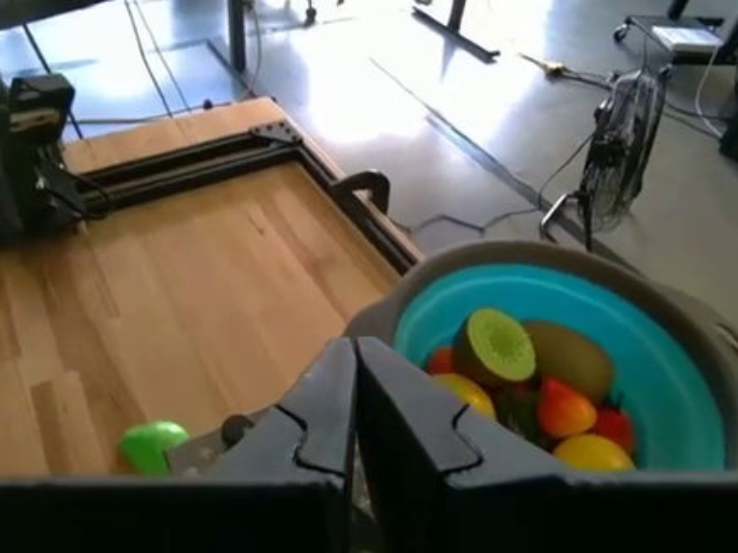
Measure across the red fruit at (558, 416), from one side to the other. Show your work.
True size ≈ 3.0 cm
Edges: (547, 434), (574, 391)
Size in pixels = √((574 - 547)² + (434 - 391)²) = 51 px
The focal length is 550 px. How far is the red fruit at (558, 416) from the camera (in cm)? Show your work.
Distance from the camera = focal length · true size / size in pixels = 550 · 3.0 / 51 = 32.4 cm
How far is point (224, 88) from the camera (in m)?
2.662
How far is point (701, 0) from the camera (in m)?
3.517
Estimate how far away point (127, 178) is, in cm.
74.3
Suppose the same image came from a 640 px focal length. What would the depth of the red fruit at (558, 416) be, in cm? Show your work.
Distance from the camera = focal length · true size / size in pixels = 640 · 3.0 / 51 = 37.6 cm
